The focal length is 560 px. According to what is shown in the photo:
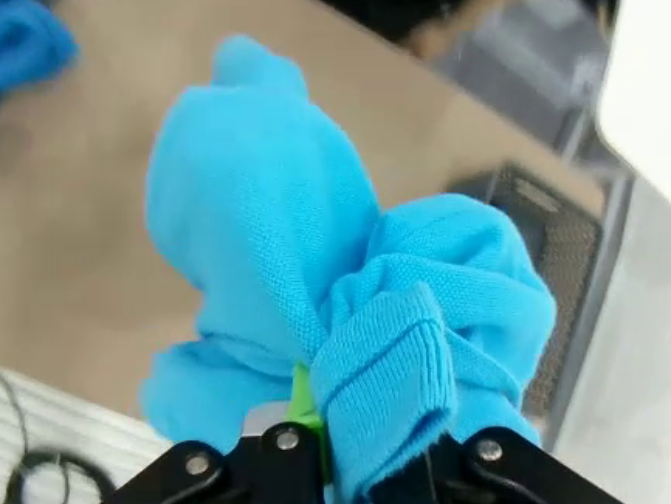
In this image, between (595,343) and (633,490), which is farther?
(595,343)

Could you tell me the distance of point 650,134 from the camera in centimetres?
100.6

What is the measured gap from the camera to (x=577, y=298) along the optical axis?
77.0 centimetres

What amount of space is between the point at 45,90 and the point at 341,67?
39.1 centimetres

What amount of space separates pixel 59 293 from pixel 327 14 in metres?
0.506

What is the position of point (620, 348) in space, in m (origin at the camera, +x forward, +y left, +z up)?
(1.895, -1.055, -0.360)

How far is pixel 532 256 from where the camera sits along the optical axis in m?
0.863

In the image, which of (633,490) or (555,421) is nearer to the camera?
(633,490)

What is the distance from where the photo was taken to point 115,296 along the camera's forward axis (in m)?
0.642

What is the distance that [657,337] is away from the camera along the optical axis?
176.0 centimetres

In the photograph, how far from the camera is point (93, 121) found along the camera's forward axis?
62.8cm

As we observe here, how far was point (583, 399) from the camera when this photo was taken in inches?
76.65

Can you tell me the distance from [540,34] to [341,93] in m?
1.627

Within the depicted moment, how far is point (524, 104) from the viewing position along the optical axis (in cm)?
198.3

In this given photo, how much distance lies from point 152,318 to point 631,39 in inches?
40.50

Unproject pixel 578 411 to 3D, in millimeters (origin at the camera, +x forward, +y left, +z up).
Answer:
(1939, -913, -606)

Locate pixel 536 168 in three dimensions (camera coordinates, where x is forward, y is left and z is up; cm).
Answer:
(87.6, -32.8, 13.7)

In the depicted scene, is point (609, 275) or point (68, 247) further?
point (609, 275)

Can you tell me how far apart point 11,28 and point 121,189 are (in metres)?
0.247

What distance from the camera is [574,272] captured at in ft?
2.593

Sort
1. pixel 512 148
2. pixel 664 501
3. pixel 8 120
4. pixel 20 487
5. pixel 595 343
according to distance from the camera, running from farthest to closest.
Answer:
1. pixel 595 343
2. pixel 664 501
3. pixel 512 148
4. pixel 20 487
5. pixel 8 120

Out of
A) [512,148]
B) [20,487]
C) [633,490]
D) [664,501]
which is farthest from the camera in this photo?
[633,490]

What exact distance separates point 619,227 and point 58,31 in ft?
7.205
